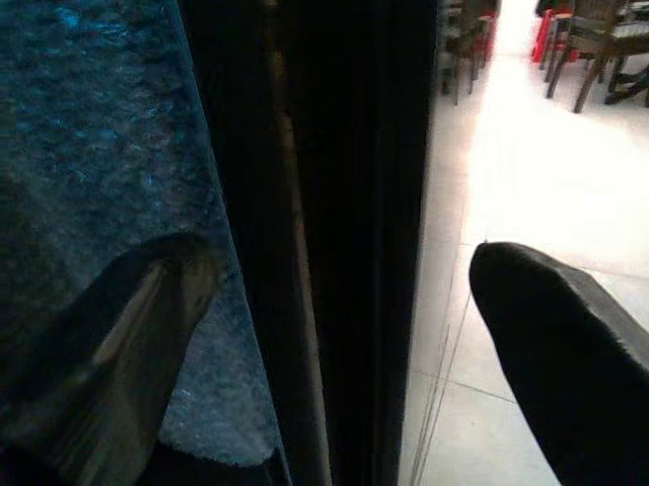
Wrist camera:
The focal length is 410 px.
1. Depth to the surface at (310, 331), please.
Along the camera's viewing axis, the surface at (310, 331) is 13.6 cm out.
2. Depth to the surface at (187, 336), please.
Along the camera's viewing axis, the surface at (187, 336) is 8.5 cm out.
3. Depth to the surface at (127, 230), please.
Along the camera's viewing axis, the surface at (127, 230) is 11.2 cm out.
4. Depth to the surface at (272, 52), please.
Along the camera's viewing axis, the surface at (272, 52) is 8.7 cm out.
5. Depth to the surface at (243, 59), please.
Along the camera's viewing axis, the surface at (243, 59) is 8.6 cm out.
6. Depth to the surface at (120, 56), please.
Along the camera's viewing axis, the surface at (120, 56) is 8.8 cm out.
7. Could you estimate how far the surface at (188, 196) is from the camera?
The surface at (188, 196) appears at a camera distance of 10.7 cm.
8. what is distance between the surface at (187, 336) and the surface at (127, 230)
The actual distance between the surface at (187, 336) and the surface at (127, 230) is close to 4.4 cm.
